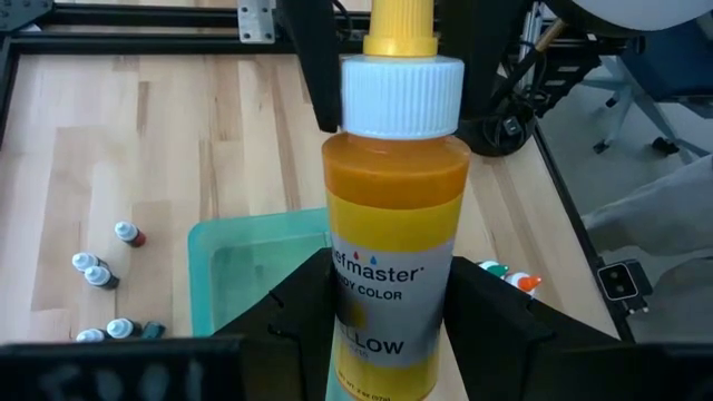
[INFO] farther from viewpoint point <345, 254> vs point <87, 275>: point <87, 275>
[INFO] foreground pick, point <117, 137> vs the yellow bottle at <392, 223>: the yellow bottle at <392, 223>
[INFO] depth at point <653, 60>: 1.461 metres
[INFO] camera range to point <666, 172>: 1.863 metres
